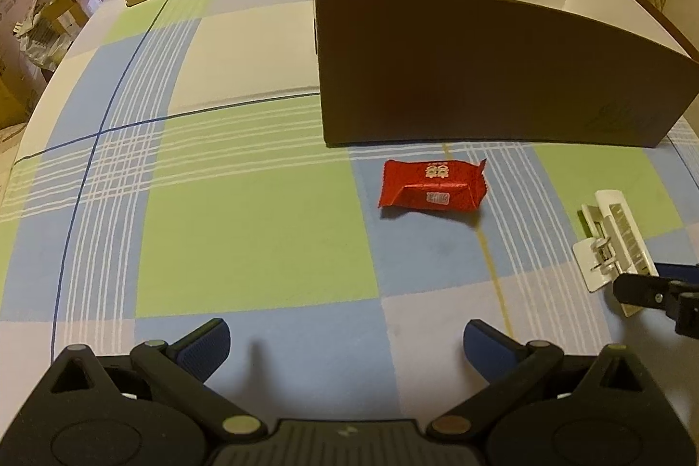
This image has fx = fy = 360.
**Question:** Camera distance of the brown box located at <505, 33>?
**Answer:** 16.6 centimeters, roughly.

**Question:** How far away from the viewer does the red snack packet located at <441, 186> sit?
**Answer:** 20.1 centimeters.

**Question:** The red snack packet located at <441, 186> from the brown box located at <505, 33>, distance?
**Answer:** roughly 9.9 centimeters

